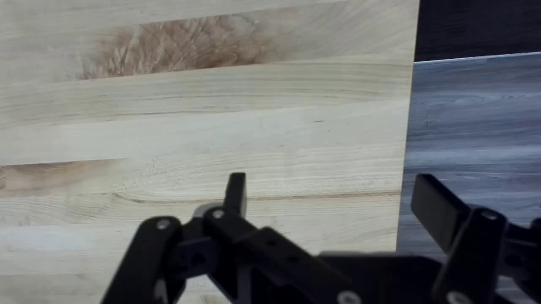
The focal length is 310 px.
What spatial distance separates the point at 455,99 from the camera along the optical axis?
45.22 inches

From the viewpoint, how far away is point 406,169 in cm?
129.2

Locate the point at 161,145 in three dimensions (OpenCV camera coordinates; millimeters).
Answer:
(-115, -8, 320)

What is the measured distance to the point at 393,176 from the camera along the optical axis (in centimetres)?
31.6

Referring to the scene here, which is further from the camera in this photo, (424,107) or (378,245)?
(424,107)

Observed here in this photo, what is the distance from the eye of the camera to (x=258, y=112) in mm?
296

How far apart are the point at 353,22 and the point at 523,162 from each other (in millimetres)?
1362

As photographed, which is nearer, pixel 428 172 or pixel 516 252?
pixel 516 252

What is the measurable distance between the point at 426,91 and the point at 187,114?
1.08 metres

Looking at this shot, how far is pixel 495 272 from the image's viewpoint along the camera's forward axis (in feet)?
0.27

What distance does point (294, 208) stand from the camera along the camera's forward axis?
34.4 centimetres

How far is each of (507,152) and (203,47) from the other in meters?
1.37

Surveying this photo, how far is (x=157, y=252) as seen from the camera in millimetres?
93

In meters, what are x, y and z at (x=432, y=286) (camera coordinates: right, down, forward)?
(0.043, 0.036, 0.083)

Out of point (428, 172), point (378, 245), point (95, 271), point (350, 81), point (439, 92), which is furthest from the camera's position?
point (428, 172)

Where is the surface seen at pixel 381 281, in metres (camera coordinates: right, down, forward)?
(0.030, 0.035, 0.085)

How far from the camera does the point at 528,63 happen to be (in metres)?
1.07

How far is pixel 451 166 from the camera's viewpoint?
1.27m

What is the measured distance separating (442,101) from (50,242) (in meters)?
1.23

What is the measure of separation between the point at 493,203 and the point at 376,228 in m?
1.29

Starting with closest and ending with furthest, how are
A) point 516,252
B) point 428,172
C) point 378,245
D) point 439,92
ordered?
point 516,252, point 378,245, point 439,92, point 428,172

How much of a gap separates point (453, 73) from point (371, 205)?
1005mm
